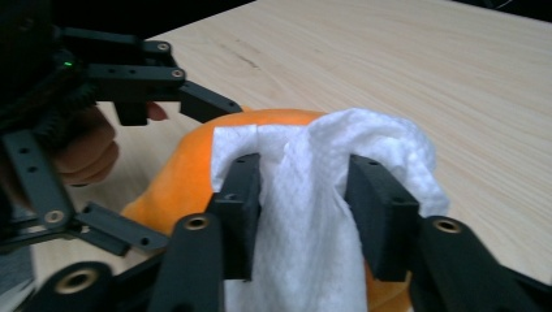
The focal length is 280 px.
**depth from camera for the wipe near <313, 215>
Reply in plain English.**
I'd say 8.7 cm.

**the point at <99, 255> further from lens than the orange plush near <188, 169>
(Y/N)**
Y

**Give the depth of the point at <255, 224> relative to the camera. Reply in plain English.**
I'd estimate 8.6 cm.

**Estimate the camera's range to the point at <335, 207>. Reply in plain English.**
Depth: 9.3 cm.

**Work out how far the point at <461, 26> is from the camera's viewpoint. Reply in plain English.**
The depth is 38.2 cm.

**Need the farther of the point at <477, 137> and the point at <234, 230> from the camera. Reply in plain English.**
Looks like the point at <477, 137>.

